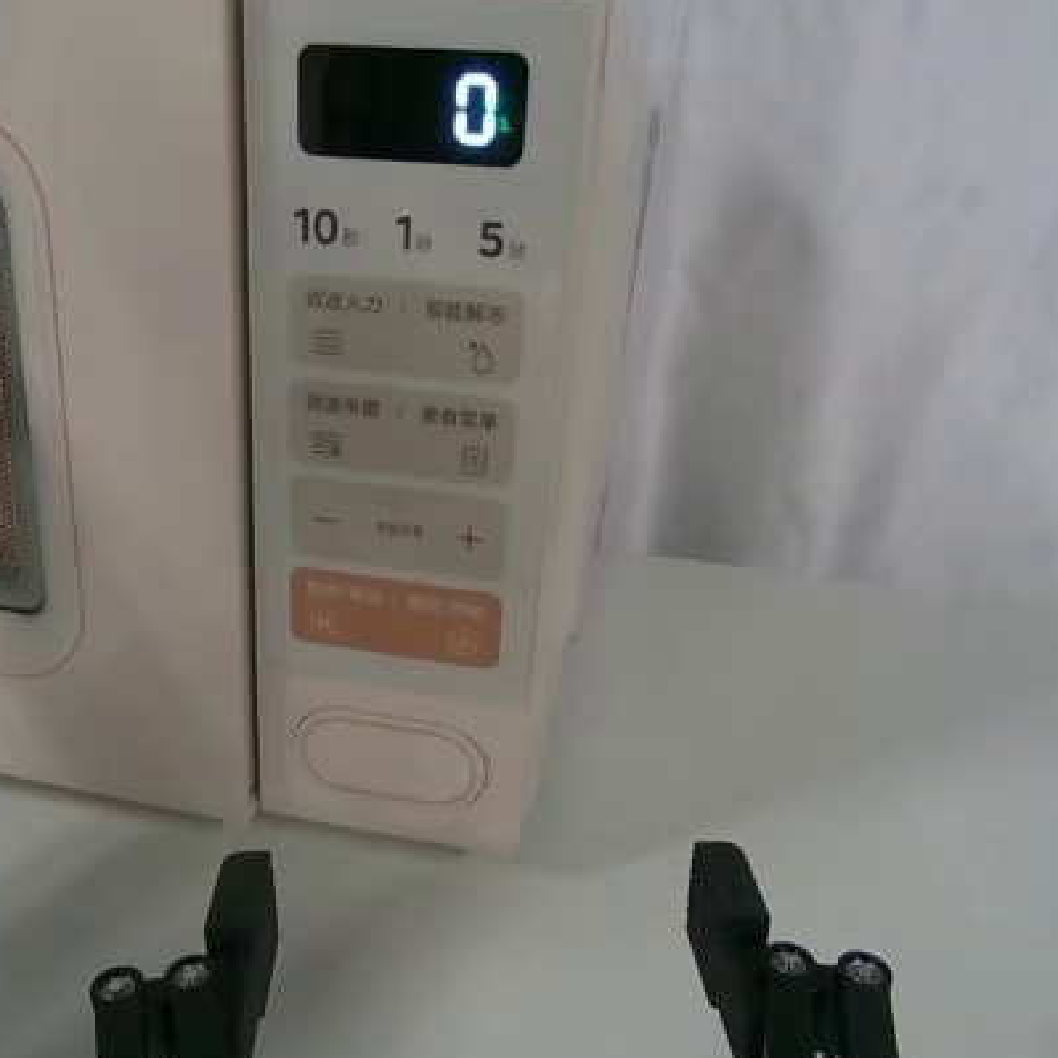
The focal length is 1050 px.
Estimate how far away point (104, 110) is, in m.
0.248
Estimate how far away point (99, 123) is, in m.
0.250
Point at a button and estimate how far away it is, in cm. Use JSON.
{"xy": [388, 757], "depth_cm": 30.4}
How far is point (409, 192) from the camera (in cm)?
24.0
